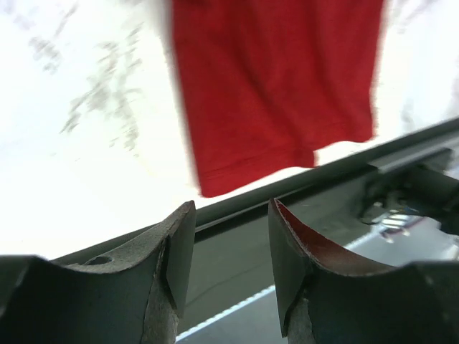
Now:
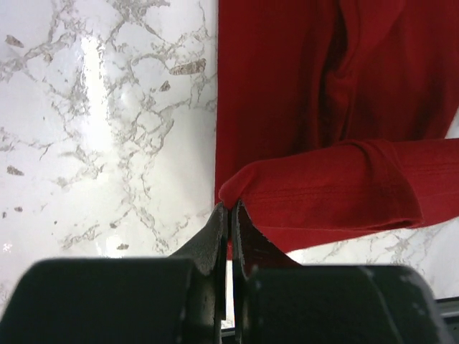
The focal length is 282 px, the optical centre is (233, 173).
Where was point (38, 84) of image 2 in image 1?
out of view
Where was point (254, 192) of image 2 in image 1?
moved
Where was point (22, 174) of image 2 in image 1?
out of view
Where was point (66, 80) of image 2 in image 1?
out of view
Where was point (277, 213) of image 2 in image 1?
moved
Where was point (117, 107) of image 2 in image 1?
out of view
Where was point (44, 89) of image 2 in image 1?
out of view
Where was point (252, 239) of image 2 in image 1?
on the gripper
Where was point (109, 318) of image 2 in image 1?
on the gripper
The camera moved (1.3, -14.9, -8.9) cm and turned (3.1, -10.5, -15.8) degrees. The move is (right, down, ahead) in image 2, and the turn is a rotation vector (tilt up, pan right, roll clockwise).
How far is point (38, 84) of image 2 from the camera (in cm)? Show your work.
Match in image 1: out of view, so can't triangulate
Depth by eye ≈ 18.2 cm
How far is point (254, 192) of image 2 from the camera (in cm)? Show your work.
Match in image 1: it moved, so can't triangulate
Depth by eye ≈ 14.9 cm
